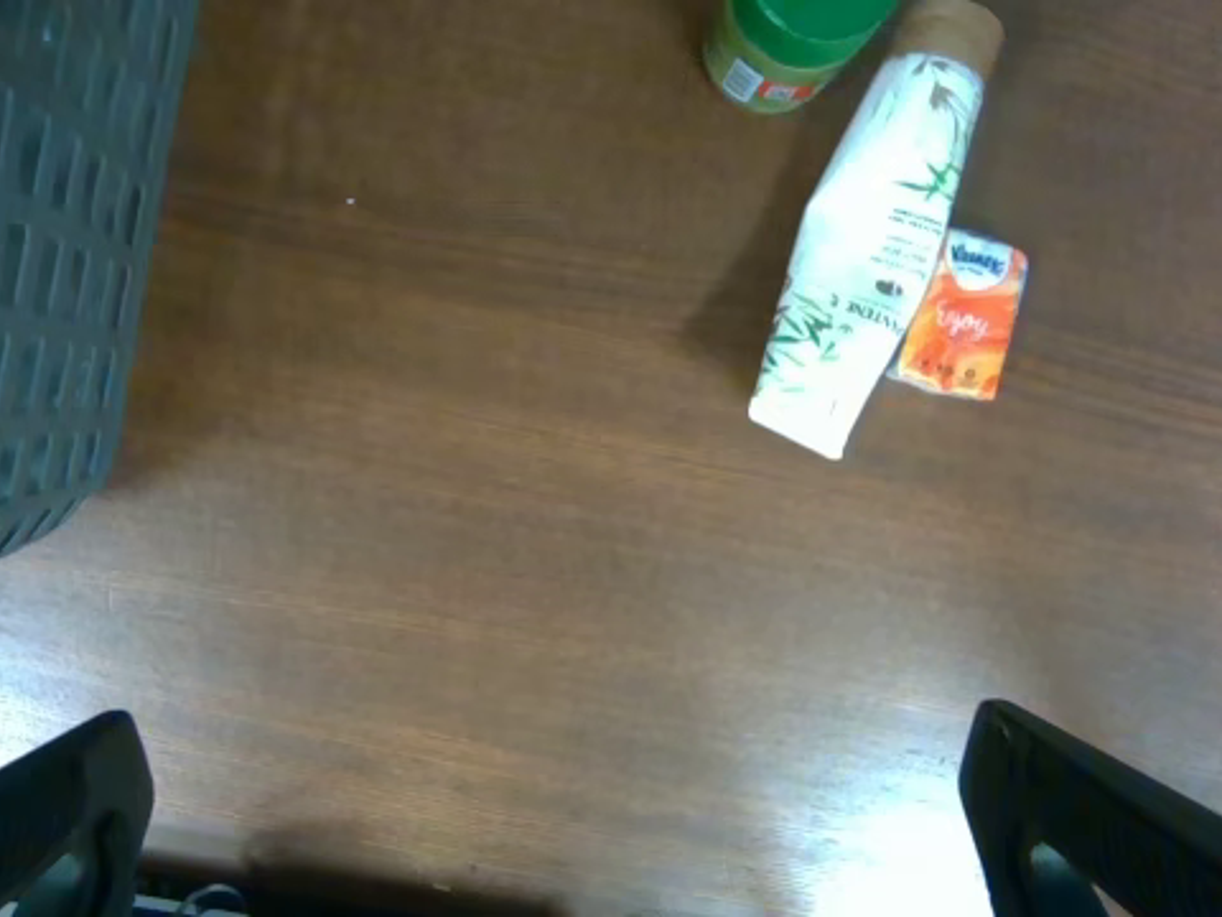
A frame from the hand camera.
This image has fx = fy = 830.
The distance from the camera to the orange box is 40.0 centimeters.
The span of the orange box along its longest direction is 7.8 centimeters.
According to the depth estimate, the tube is 38.8 centimeters from the camera.
